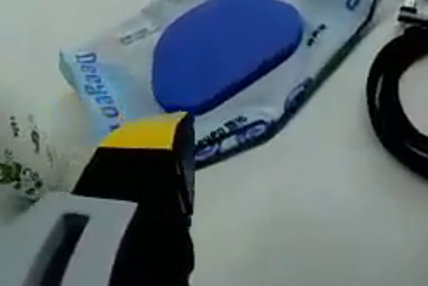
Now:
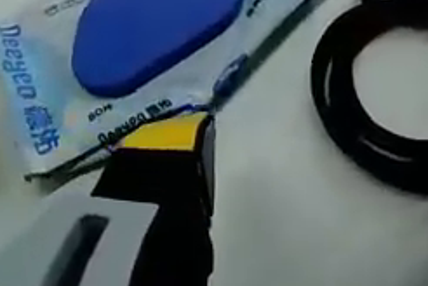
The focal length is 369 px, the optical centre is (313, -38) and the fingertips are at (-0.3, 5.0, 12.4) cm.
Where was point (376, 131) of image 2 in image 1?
[419, 138]
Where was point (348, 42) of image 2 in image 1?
[394, 65]
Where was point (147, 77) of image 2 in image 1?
[223, 98]
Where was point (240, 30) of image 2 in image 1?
[303, 57]
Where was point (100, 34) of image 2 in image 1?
[176, 61]
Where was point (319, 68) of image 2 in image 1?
[372, 89]
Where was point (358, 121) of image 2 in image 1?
[404, 130]
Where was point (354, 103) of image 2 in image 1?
[400, 116]
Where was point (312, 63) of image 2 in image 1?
[366, 85]
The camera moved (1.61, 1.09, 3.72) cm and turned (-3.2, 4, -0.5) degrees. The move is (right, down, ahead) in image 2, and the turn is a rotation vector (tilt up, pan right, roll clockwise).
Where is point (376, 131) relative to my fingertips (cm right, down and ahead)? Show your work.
Same point in image 1: (419, 138)
Lens distortion: too large to triangulate
Depth ≈ 14.6 cm
Right of the camera ≈ 2.7 cm
Down from the camera ≈ 7.3 cm
From the fingertips = (right, down, depth) - fingertips = (2.7, 7.3, 14.6) - (-0.3, 5.0, 12.4) = (3.0, 2.3, 2.2) cm
Between the fingers? no
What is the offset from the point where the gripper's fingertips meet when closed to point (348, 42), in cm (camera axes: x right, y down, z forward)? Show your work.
Same point in image 1: (394, 65)
Lens distortion: too large to triangulate
Depth ≈ 18.3 cm
Right of the camera = (x - centre x) * depth / focal length = (348 - 313) * 18.3 / 369 = 1.7 cm
Down from the camera = (y - centre y) * depth / focal length = (42 - (-38)) * 18.3 / 369 = 4.0 cm
From the fingertips = (right, down, depth) - fingertips = (1.7, 4.0, 18.3) - (-0.3, 5.0, 12.4) = (2.0, -1.0, 5.9) cm
Between the fingers? no
